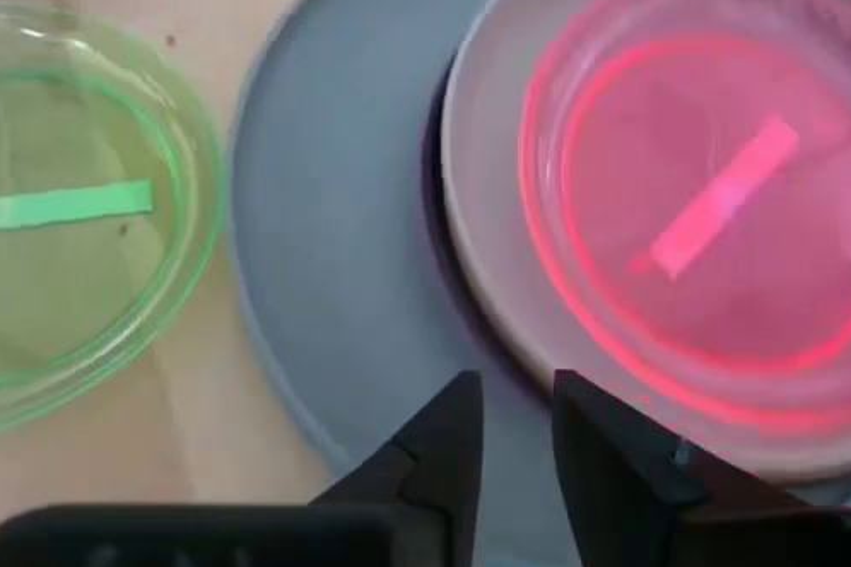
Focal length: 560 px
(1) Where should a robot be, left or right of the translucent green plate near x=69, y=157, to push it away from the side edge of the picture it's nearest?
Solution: Left
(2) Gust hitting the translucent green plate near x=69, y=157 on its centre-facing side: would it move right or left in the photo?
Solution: Left
